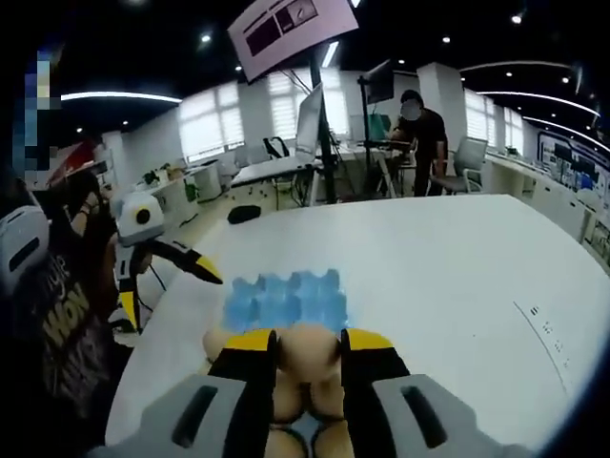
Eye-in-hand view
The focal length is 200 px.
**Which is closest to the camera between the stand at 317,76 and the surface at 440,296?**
The surface at 440,296.

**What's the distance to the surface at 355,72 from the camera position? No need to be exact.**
Approximately 3031 mm.

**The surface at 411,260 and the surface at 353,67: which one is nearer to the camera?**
The surface at 411,260.

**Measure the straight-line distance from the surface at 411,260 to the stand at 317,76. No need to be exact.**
Approximately 665 mm.

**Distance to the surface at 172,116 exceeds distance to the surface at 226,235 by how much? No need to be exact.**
Approximately 2710 mm.

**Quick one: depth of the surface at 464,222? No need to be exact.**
Approximately 394 mm.

